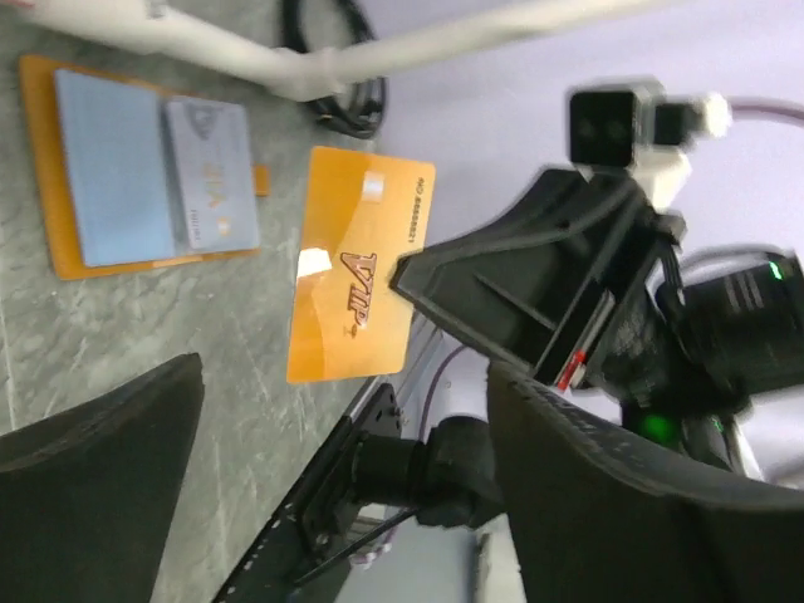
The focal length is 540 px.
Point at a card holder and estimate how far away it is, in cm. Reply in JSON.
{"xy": [39, 176], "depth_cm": 25.2}
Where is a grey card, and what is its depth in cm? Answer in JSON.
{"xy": [211, 176], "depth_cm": 33.8}
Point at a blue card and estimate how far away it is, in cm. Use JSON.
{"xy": [113, 170], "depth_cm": 28.0}
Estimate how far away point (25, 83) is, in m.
0.247
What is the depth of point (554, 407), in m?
0.104
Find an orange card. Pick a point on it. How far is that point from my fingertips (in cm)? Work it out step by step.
Where the fingertips would meet: pixel (343, 368), depth ≈ 14.9 cm
Orange card: pixel (356, 264), depth ≈ 20.5 cm
Forward = object depth - fingertip depth = 20.5 - 14.9 = 5.6 cm
Right of the fingertips ≈ 0.3 cm
Down from the fingertips ≈ -3.3 cm
Straight-line distance = √(forward² + right² + down²) = √(5.6² + 0.3² + (-3.3)²) = 6.5 cm
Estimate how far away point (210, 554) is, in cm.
34.9
